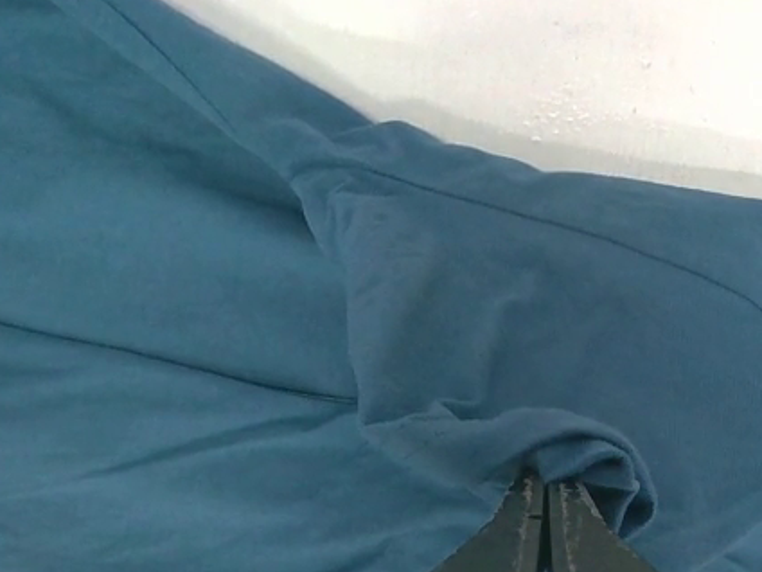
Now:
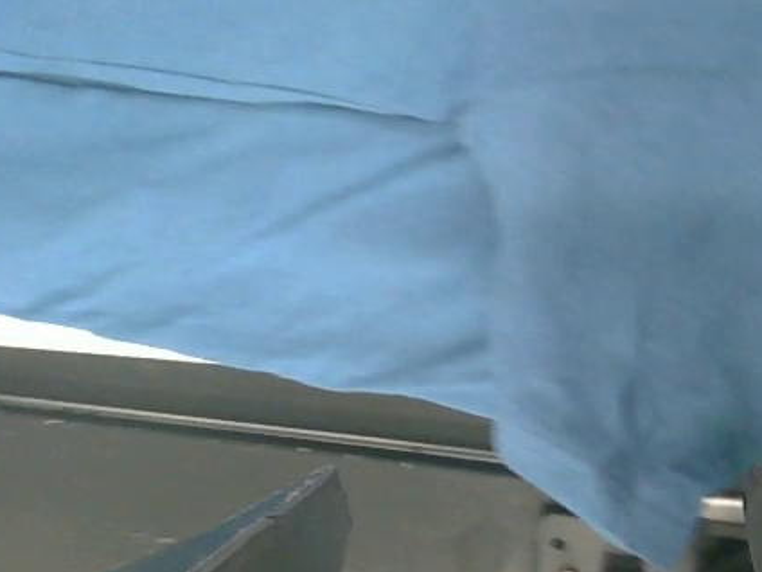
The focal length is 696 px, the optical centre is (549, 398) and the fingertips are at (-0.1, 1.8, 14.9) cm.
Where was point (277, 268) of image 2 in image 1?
[110, 501]
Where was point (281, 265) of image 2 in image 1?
[115, 499]
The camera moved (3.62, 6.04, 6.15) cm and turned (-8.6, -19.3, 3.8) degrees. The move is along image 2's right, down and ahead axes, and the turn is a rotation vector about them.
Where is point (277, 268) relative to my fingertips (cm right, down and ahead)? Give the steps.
In image 1: (110, 501)
Lens distortion: small
Without the rotation = (110, 501) rotated by (8.6, 19.3, -3.8) degrees = (395, 406)
Parallax in y = 406 − 268 = 138 px
Pixels from centre = 406 − 398 = 8 px
Depth = (focal length × move down − pixels from centre × move ahead) / parallax = (696 × 6.04 − 8 × 6.15) / 138 = (4203.84 − 49.2) / 138 = 4154.64 / 138 = 30.1 cm
Right of the camera = (x − centre x) × depth / focal length = (277 − 549) × 30.1 / 696 = -11.8 cm
Down from the camera = (y − centre y) × depth / focal length = (268 − 398) × 30.1 / 696 = -5.6 cm
Offset = (right, down, depth) − fingertips = (-11.8, -5.6, 30.1) − (-0.1, 1.8, 14.9) = (-11.7, -7.4, 15.2) cm
Between the fingers? no
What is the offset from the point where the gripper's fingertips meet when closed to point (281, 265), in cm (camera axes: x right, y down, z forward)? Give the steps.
In image 1: (115, 499)
Lens distortion: small
Without the rotation = (115, 499) rotated by (8.6, 19.3, -3.8) degrees = (399, 404)
Parallax in y = 404 − 265 = 139 px
Pixels from centre = 404 − 398 = 6 px
Depth = (focal length × move down − pixels from centre × move ahead) / parallax = (696 × 6.04 − 6 × 6.15) / 139 = (4203.84 − 36.9) / 139 = 4166.94 / 139 = 30.0 cm
Right of the camera = (x − centre x) × depth / focal length = (281 − 549) × 30.0 / 696 = -11.6 cm
Down from the camera = (y − centre y) × depth / focal length = (265 − 398) × 30.0 / 696 = -5.7 cm
Offset = (right, down, depth) − fingertips = (-11.6, -5.7, 30.0) − (-0.1, 1.8, 14.9) = (-11.5, -7.5, 15.1) cm
Between the fingers? no
